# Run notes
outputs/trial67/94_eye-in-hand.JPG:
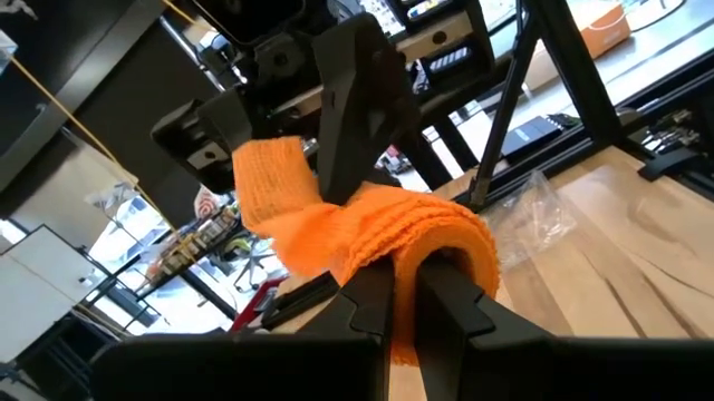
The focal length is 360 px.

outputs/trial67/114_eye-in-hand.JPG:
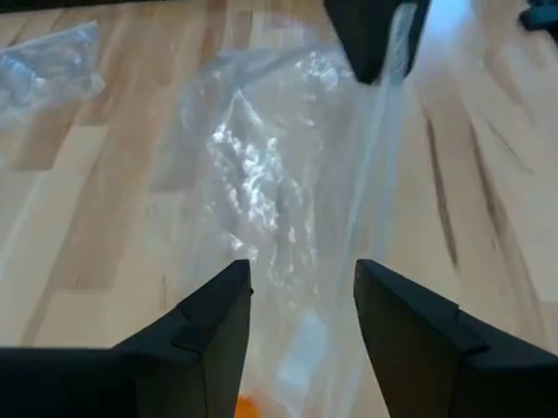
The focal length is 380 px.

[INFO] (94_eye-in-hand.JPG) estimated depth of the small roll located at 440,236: 0.09 meters
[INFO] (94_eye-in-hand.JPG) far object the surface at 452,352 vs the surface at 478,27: The surface at 478,27
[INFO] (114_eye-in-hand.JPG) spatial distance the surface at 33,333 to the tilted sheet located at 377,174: 0.26 meters
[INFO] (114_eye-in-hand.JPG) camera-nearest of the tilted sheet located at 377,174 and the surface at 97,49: The tilted sheet located at 377,174
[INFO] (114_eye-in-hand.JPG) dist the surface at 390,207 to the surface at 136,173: 0.20 meters
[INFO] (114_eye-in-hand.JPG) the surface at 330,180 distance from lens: 0.29 meters
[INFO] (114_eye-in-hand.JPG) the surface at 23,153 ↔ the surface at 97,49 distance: 0.16 meters
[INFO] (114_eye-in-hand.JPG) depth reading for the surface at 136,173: 0.30 meters
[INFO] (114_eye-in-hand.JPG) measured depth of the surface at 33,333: 0.23 meters
